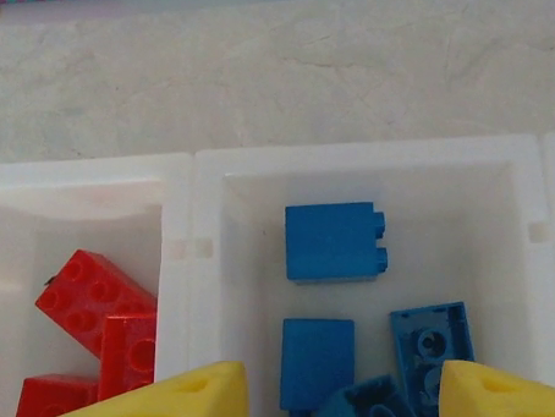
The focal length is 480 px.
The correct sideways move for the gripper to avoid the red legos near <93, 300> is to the right.
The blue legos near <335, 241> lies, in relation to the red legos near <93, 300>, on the right side of it in the image.
